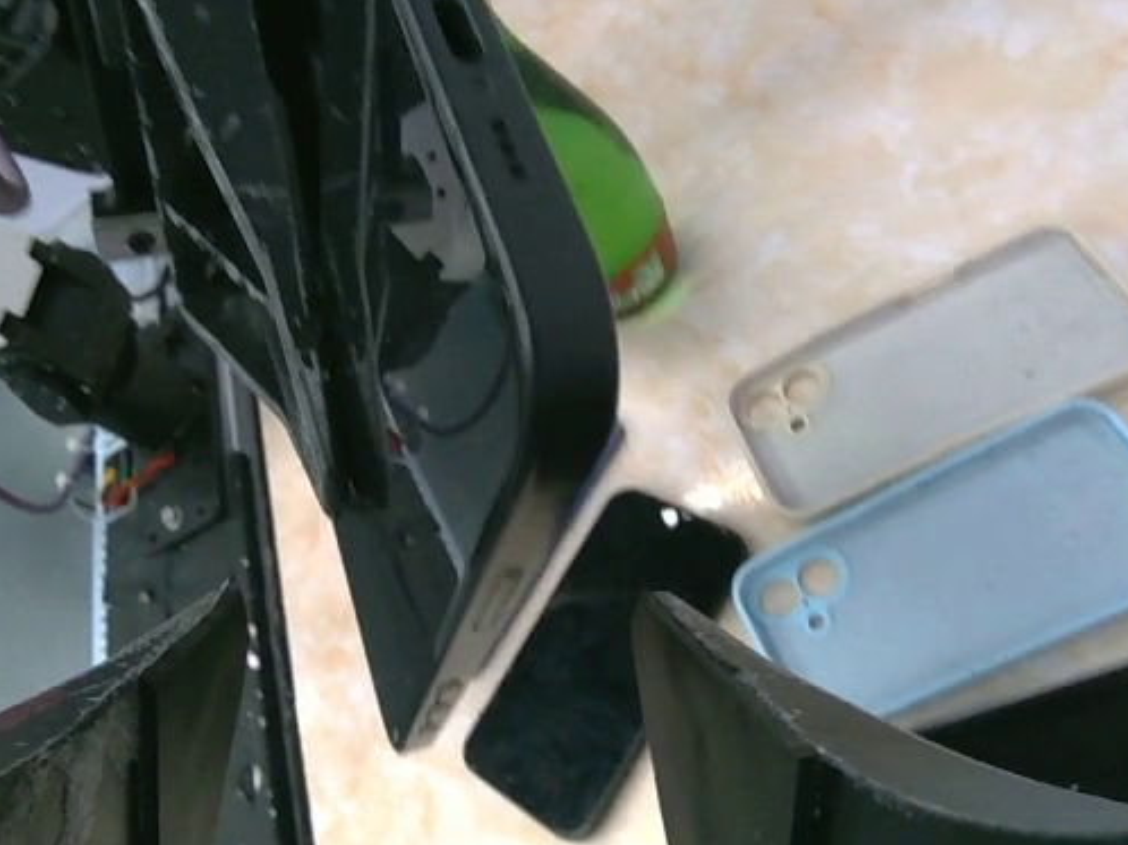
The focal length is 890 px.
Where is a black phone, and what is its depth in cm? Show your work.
Position in the image: (558, 741)
Edges: (519, 807), (688, 512)
Apparent size = √((688 − 519)² + (807 − 512)²) = 340 px
Physical size ≈ 14.6 cm
Depth = focal length × physical size / apparent size = 890 × 14.6 / 340 = 38.2 cm
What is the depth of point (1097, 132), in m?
0.37
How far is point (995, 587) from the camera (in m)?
0.32
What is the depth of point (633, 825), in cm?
35.7
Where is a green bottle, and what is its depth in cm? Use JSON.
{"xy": [617, 198], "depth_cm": 38.9}
